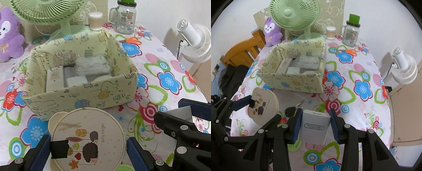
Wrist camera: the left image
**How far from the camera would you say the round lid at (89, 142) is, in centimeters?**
About 10.2 centimeters.

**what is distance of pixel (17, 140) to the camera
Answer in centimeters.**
About 19.7 centimeters.

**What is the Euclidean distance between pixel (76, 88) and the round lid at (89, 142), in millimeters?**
About 91 millimeters.

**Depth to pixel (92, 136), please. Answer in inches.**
About 4.1 inches.

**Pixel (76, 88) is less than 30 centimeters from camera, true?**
Yes.

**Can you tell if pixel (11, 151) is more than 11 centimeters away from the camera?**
Yes.

